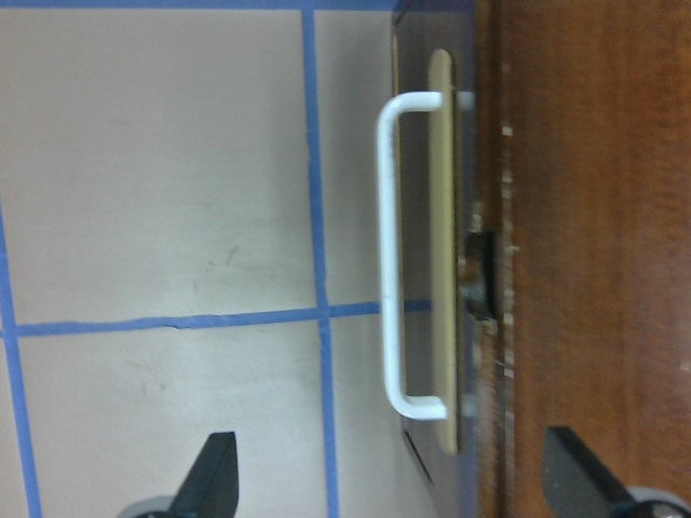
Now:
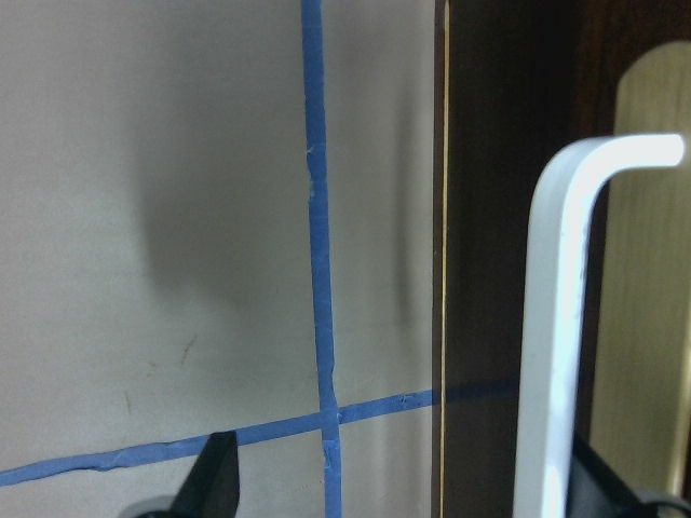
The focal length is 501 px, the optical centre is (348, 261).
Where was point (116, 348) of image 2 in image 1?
[188, 250]
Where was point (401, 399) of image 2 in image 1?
[374, 304]
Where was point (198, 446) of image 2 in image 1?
[236, 320]
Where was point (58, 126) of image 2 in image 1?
[162, 117]
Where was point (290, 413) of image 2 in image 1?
[296, 305]
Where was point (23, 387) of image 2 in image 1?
[136, 270]
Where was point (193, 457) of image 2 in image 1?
[233, 327]
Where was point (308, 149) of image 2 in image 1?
[307, 130]
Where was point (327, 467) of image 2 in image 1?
[322, 348]
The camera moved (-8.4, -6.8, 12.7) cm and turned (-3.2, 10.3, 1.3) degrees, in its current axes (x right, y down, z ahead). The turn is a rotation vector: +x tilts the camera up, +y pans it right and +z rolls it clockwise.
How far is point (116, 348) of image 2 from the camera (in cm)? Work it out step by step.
In image 1: (188, 250)
Lens distortion: small
With the camera's turn undone = (188, 250) rotated by (3.2, -10.3, -1.3) degrees = (80, 225)
Disparity in y = 225 − 348 = -123 px
Pixels from centre = 225 − 261 = -36 px
Depth = (focal length × move down − pixels from centre × move ahead) ÷ disparity = (501 × (-6.8) − (-36) × 12.7) ÷ (-123) = (-3406.8 − (-457.2)) ÷ (-123) = -2949.6 ÷ (-123) = 24.0 cm
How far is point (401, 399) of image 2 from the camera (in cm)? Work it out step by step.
In image 1: (374, 304)
Lens distortion: small
With the camera's turn undone = (374, 304) rotated by (3.2, -10.3, -1.3) degrees = (284, 276)
Disparity in y = 276 − 399 = -123 px
Pixels from centre = 276 − 261 = 15 px
Depth = (focal length × move down − pixels from centre × move ahead) ÷ disparity = (501 × (-6.8) − 15 × 12.7) ÷ (-123) = (-3406.8 − 190.5) ÷ (-123) = -3597.3 ÷ (-123) = 29.2 cm
